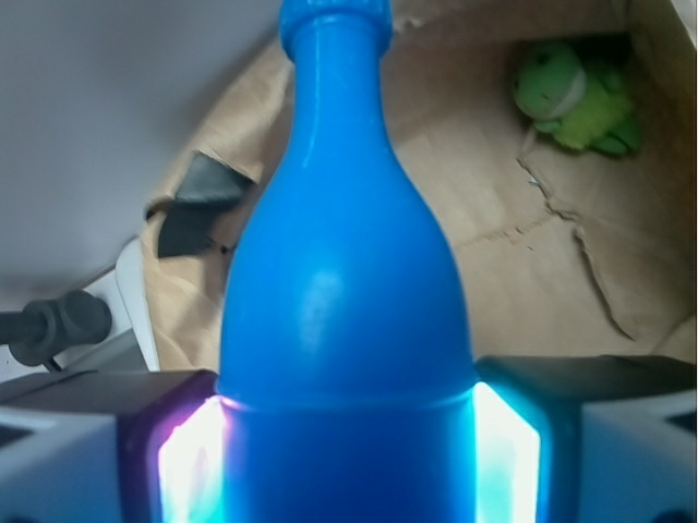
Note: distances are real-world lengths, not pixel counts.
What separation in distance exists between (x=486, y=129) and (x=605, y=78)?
64 mm

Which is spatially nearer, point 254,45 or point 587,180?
point 254,45

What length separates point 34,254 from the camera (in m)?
0.21

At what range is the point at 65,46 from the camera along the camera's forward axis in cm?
12.5

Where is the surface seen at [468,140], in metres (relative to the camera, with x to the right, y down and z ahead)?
(0.081, -0.075, 0.210)

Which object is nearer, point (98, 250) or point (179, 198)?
point (179, 198)

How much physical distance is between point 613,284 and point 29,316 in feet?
1.17

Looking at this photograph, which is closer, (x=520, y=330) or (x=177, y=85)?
(x=177, y=85)

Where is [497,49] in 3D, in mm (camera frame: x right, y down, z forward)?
(85, -111, 175)

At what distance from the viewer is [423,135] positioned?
0.699 ft

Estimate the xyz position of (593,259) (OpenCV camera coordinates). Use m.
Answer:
(0.146, -0.004, 0.193)

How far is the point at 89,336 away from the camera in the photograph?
0.25 m

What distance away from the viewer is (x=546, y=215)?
20.0 cm

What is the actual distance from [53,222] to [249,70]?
0.516 feet

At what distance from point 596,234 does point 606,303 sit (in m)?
0.04

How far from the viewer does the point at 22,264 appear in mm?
216

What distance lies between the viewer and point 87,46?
5.09 inches

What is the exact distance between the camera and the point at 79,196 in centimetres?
19.4

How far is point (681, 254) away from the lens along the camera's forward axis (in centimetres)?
17.9

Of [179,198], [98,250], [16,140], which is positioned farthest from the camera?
[98,250]

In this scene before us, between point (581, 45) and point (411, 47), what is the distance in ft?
0.27

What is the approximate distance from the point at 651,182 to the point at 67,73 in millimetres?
291

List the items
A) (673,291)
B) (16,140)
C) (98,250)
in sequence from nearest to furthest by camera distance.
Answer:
(16,140) → (673,291) → (98,250)
